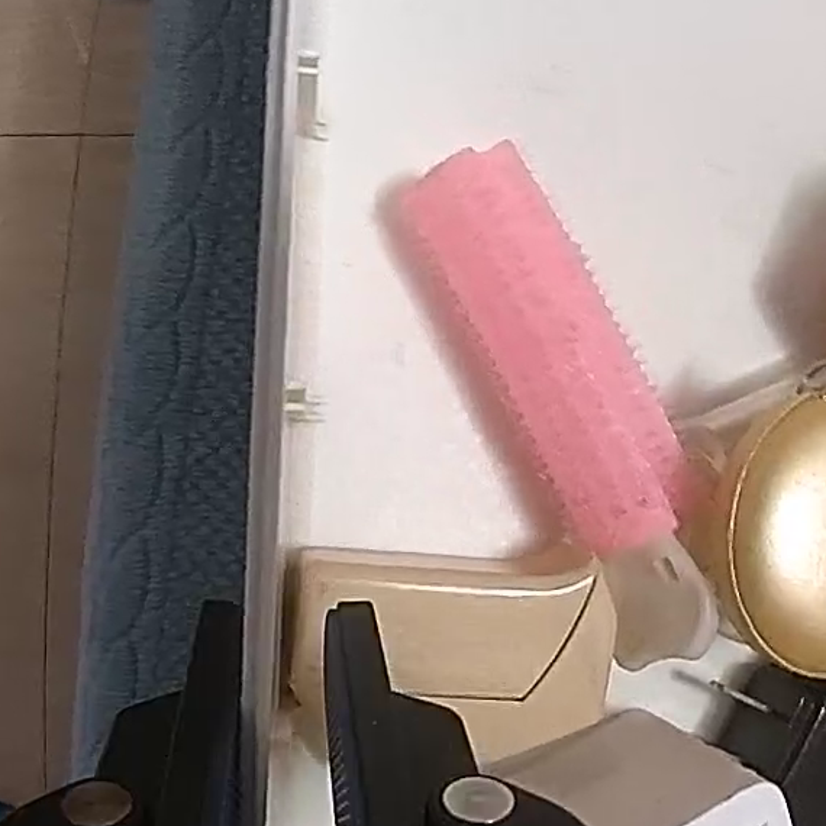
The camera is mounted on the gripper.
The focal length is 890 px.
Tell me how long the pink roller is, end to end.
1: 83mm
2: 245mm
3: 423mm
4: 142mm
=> 1
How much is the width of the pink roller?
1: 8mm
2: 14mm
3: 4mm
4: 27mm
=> 4
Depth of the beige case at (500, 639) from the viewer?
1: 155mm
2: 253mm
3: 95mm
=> 1
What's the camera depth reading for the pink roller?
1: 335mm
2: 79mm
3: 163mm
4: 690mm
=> 3
